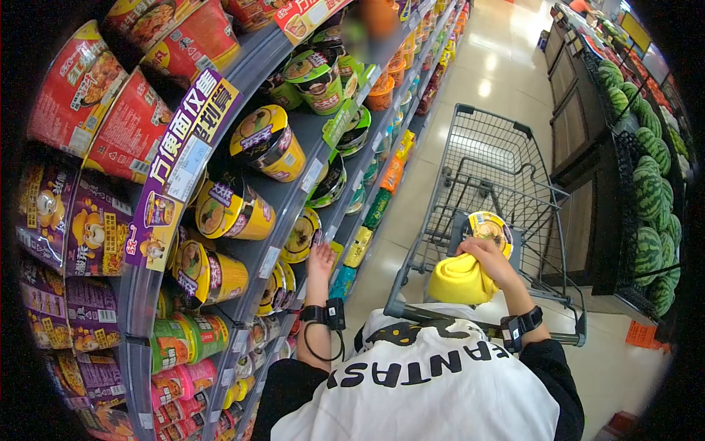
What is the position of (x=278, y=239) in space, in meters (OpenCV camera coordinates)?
(-0.171, 0.040, 0.458)

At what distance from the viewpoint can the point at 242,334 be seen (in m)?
0.425

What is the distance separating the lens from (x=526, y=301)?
29.4 centimetres

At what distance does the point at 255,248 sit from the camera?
1.419 feet

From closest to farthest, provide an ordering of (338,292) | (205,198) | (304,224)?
(205,198)
(304,224)
(338,292)

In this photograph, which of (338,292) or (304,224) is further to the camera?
(338,292)

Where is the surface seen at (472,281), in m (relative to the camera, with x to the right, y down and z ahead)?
(0.189, 0.101, 0.334)

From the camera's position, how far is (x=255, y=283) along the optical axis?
433mm

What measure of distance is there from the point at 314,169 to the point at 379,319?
0.379 meters

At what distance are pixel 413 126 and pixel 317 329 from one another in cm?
128.0

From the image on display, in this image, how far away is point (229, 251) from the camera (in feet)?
1.515

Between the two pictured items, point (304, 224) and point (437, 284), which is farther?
point (304, 224)

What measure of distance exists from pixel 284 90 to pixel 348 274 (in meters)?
0.864

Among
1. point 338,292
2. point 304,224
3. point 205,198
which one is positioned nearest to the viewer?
point 205,198

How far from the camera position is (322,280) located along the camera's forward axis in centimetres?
51.7

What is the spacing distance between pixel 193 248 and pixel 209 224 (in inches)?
2.27

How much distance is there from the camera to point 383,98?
0.737 m

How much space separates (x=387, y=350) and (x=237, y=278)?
0.307 meters

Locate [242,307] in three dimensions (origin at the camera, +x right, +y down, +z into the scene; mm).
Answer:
(-249, 186, 410)

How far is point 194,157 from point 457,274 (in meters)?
0.403

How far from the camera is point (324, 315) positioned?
44.7 centimetres

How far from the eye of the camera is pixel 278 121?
33.8cm
